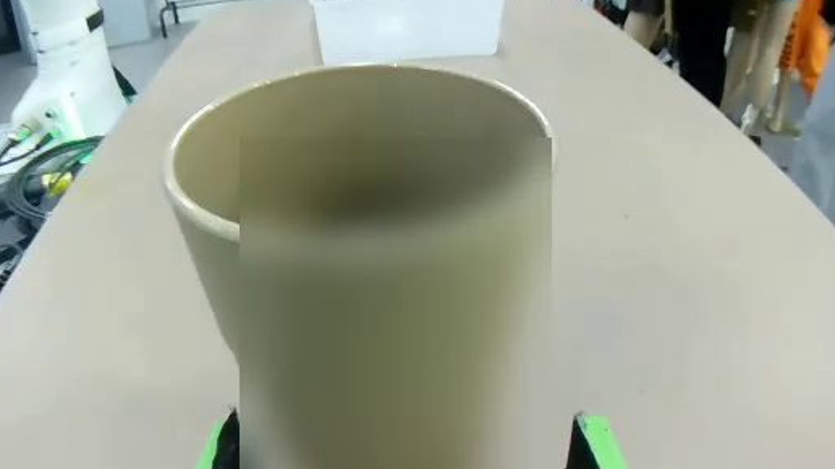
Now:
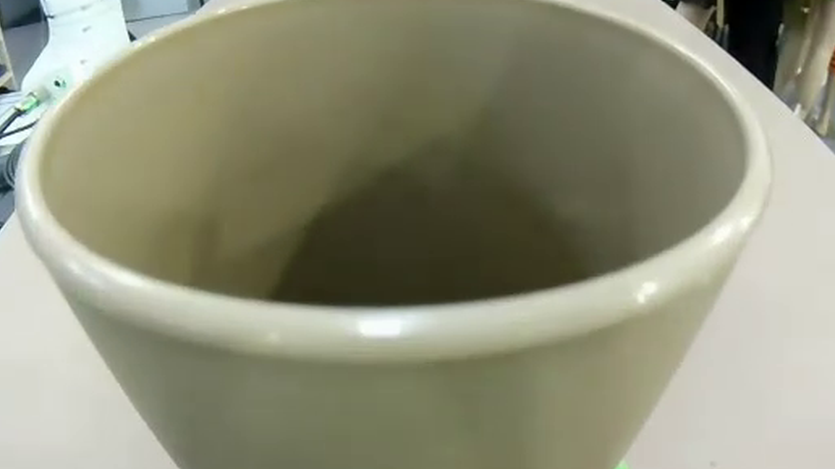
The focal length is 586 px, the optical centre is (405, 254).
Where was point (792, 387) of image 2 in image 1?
[705, 331]
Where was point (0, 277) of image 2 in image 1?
[40, 282]
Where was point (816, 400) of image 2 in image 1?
[727, 340]
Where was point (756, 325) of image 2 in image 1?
[675, 286]
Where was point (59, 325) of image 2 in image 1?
[102, 316]
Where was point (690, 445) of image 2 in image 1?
[620, 374]
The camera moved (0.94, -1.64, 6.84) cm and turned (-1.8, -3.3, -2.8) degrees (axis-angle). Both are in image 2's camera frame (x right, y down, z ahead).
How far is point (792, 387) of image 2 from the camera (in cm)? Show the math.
Same point in image 1: (705, 331)
Lens distortion: too large to triangulate
Depth by eye ≈ 21.1 cm
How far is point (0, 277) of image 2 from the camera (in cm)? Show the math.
Same point in image 1: (40, 282)
Lens distortion: too large to triangulate
Depth by eye ≈ 27.5 cm
